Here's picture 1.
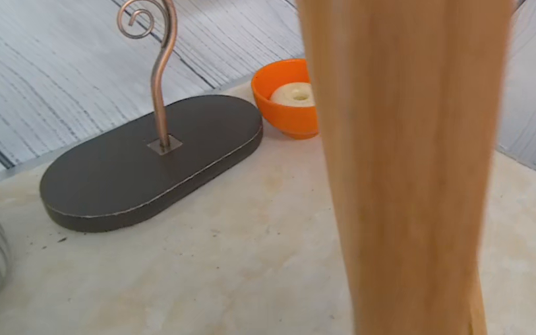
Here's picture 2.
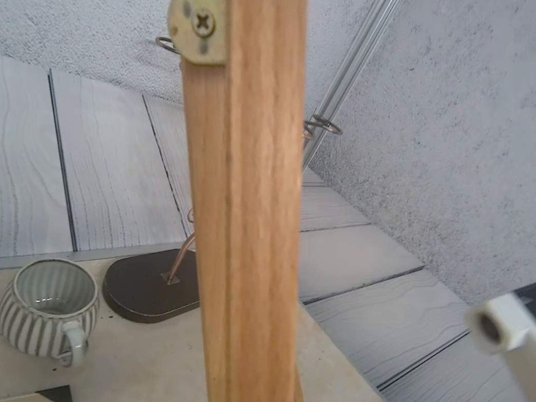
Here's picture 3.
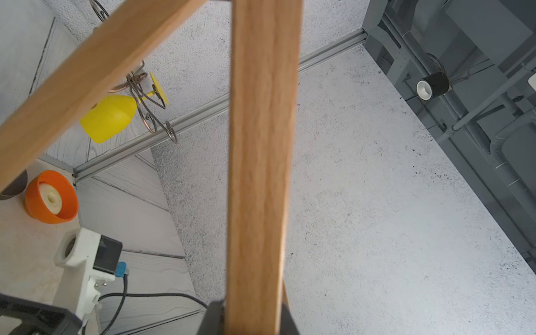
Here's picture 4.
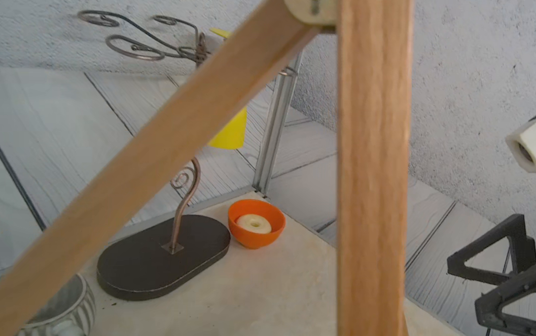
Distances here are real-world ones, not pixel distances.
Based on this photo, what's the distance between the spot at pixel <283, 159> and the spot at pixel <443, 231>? about 414 millimetres
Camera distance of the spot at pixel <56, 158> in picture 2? about 448 millimetres
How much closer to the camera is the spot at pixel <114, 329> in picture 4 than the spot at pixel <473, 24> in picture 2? 150 millimetres
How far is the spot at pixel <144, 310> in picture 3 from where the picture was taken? about 676 millimetres
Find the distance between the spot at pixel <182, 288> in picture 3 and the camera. about 699 millimetres
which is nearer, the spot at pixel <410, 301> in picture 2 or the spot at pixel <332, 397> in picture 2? the spot at pixel <332, 397> in picture 2
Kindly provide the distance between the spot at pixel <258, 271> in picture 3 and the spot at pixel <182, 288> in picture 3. about 722 millimetres
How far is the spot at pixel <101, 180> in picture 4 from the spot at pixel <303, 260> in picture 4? about 597 millimetres
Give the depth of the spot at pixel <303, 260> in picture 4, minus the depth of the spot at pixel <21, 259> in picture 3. 201 millimetres
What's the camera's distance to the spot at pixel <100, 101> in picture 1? about 554 millimetres
